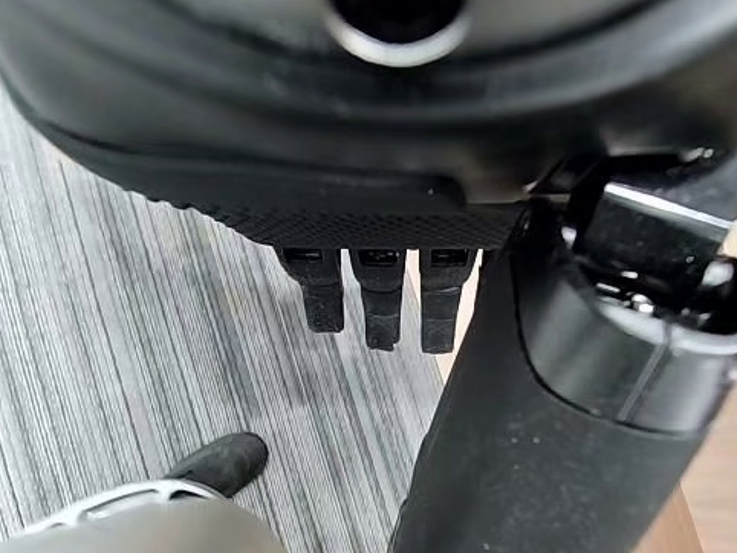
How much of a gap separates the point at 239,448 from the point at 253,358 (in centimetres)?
11.2

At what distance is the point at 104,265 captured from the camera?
580 mm

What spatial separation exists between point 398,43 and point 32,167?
2.196 ft

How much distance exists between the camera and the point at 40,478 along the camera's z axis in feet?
1.650

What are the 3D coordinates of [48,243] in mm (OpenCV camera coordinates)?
(-351, -33, 571)

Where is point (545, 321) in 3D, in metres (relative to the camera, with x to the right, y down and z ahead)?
(0.021, 0.005, 0.052)

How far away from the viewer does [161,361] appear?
1.859ft

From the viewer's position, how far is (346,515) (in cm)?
57.4

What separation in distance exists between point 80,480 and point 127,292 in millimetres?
208

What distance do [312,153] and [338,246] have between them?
0.046m

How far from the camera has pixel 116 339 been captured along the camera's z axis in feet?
1.839

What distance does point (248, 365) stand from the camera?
0.592 meters

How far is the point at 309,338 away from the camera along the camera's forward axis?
2.049 feet

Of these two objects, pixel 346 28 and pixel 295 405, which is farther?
pixel 295 405

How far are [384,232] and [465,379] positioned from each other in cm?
3.7

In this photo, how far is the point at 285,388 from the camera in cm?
59.7

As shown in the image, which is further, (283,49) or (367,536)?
(367,536)

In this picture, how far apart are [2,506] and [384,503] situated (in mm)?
403

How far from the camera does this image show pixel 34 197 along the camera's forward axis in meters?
0.582

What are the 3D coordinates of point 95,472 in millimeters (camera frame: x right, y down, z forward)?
(-289, 211, 517)

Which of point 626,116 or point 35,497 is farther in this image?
point 35,497
